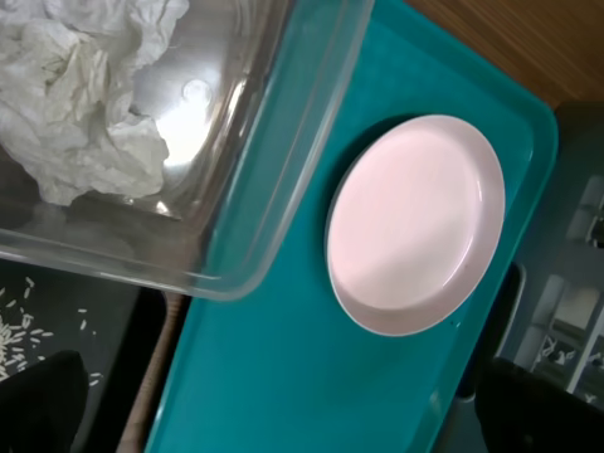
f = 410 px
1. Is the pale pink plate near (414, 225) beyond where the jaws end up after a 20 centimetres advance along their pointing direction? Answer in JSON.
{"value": true}
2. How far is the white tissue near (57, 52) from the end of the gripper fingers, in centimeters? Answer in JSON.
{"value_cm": 16.7}
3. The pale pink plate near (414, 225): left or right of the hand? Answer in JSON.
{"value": "right"}
